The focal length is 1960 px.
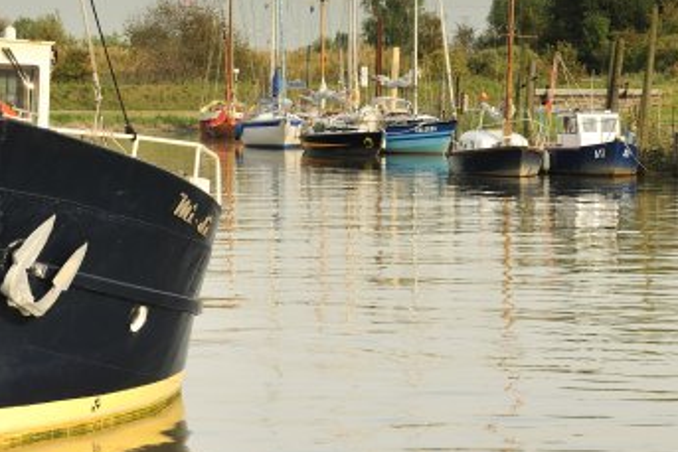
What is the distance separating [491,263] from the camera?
29330mm

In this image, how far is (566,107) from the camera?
78.9 m

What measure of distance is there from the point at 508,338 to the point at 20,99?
5908 millimetres

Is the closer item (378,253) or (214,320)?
(214,320)

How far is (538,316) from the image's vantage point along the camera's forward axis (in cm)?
2194

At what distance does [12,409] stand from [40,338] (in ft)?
1.71

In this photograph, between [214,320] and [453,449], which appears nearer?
[453,449]

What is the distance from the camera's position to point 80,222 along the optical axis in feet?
42.0

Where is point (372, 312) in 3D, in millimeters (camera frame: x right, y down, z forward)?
(379, 981, 22063)

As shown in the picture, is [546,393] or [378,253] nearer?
[546,393]

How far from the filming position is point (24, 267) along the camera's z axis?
40.8ft

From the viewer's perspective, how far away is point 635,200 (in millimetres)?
48226

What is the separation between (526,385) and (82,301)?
482 centimetres

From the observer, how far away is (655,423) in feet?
47.8

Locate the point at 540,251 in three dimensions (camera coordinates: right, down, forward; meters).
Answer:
(3.27, 0.42, 31.86)

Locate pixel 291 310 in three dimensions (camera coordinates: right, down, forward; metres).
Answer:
(-0.54, 0.96, 22.13)

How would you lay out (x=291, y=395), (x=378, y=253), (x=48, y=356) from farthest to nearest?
1. (x=378, y=253)
2. (x=291, y=395)
3. (x=48, y=356)

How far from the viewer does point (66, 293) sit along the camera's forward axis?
12926 millimetres

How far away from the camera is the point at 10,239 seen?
40.7ft

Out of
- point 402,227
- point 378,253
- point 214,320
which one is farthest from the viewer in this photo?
point 402,227

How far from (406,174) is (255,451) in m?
49.8

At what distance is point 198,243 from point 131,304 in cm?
116

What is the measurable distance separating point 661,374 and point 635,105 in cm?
6226
